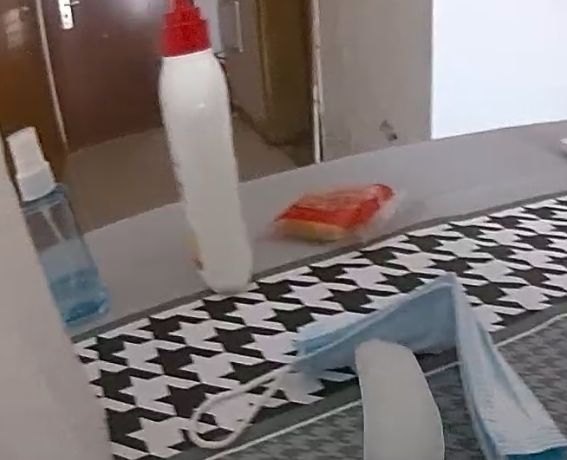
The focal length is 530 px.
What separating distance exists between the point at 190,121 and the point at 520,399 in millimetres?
218

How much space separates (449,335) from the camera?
24.5 cm

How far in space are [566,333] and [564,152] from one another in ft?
1.014

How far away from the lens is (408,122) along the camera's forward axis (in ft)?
4.984

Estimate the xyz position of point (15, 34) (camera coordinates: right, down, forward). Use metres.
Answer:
(-1.533, -1.148, 2.594)

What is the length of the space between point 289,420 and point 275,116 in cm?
272.9

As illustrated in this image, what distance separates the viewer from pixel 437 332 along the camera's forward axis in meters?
0.247

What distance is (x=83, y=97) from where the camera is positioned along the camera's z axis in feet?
11.461

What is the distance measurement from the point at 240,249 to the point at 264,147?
2675 mm

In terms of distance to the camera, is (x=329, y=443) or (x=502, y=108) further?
(x=502, y=108)

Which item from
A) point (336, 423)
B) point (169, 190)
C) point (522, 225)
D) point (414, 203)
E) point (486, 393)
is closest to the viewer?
point (486, 393)

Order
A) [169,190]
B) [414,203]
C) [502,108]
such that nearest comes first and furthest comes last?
[414,203] → [502,108] → [169,190]

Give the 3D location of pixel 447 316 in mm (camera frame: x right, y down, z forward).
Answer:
(78, 40, 242)

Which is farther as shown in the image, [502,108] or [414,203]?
[502,108]

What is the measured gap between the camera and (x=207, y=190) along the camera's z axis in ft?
0.998

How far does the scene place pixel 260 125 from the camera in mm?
3087

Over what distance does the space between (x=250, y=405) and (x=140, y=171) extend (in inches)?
111.81

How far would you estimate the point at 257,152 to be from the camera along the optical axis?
288.5cm

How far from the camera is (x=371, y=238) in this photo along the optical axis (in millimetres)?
371

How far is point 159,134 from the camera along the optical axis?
3551 mm

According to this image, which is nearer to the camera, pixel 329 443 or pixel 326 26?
pixel 329 443

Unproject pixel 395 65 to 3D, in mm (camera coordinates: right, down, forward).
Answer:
(310, -499, 1518)

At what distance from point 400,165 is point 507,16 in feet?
3.648
